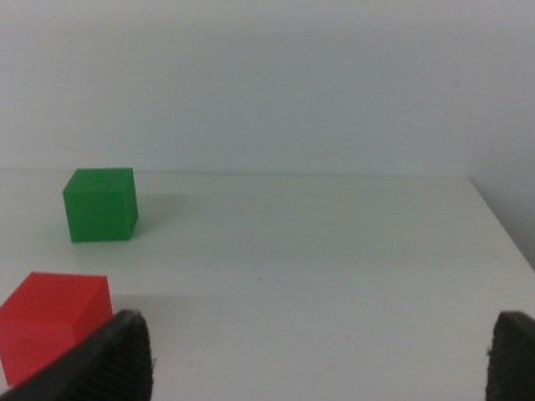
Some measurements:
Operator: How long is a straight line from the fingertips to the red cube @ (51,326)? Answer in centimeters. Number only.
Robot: 26
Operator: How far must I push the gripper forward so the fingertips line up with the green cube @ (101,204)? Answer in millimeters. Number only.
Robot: 362
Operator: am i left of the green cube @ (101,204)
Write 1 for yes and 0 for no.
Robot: 0
